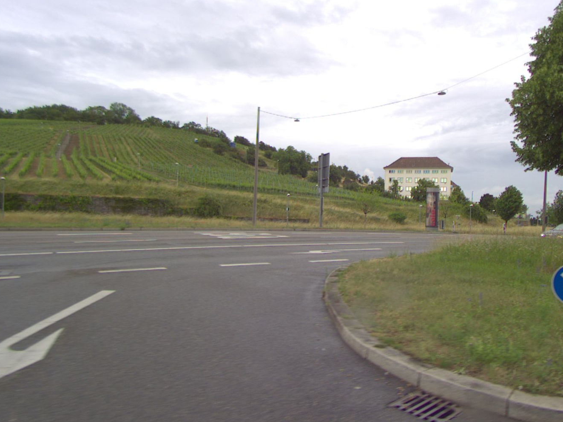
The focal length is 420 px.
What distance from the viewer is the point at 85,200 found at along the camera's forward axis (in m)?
54.0

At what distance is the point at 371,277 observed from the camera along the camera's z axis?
866 cm

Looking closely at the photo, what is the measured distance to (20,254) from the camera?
11.8 m

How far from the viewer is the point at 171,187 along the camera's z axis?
6094cm

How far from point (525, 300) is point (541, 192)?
55.6 meters

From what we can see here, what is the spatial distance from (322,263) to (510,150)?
1031cm

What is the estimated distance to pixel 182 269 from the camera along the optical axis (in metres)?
10.3

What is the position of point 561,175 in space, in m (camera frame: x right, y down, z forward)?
(10.54, -1.30, 14.82)

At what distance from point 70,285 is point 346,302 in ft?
16.6

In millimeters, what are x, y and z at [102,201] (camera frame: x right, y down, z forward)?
(-22011, -1028, 54509)

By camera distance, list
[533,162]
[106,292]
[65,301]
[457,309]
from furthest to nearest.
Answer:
1. [533,162]
2. [106,292]
3. [65,301]
4. [457,309]

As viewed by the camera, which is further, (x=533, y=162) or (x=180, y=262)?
(x=533, y=162)

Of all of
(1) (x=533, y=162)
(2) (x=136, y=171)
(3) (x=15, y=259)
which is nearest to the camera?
(3) (x=15, y=259)

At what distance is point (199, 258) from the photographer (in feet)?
40.4

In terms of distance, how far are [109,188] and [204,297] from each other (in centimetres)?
5406

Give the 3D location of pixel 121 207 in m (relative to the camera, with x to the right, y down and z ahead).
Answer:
(-19.93, -0.38, 55.01)

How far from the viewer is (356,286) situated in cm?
764

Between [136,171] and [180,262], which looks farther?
[136,171]

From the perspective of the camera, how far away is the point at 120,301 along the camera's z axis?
687 centimetres

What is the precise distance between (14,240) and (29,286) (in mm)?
8515

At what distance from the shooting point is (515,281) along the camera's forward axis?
26.9 feet

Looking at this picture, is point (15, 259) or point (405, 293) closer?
point (405, 293)

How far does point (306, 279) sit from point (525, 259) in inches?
249
